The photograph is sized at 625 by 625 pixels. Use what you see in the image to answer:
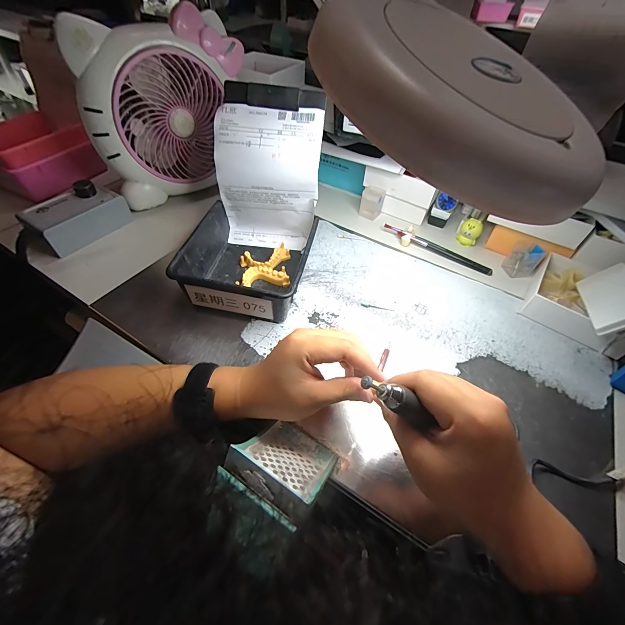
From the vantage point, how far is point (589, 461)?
0.32 m

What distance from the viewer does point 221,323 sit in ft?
1.35

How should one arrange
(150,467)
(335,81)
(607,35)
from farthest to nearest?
(607,35)
(150,467)
(335,81)

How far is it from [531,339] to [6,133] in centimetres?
95.5

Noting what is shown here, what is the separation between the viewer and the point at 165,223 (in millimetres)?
567

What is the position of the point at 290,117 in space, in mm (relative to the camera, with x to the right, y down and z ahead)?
(-29, -262, 415)

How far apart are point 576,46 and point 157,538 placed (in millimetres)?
739

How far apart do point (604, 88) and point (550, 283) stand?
0.887ft

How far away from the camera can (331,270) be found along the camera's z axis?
49.2 centimetres

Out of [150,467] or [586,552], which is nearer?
[586,552]

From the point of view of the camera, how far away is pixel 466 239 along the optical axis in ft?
1.78

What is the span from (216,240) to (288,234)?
0.378ft

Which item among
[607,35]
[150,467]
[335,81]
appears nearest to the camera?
[335,81]

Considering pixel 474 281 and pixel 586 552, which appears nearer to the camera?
pixel 586 552

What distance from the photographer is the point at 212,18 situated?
482mm

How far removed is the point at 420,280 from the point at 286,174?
257 millimetres

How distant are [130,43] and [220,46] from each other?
141 millimetres

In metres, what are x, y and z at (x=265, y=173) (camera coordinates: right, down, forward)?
(-0.066, -0.197, 0.437)

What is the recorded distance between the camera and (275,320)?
413 mm

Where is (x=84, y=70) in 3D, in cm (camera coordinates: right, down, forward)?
(-31.6, -33.6, 42.8)

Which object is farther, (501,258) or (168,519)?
(501,258)

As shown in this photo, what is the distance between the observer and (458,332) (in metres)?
0.42

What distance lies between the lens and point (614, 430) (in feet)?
1.14
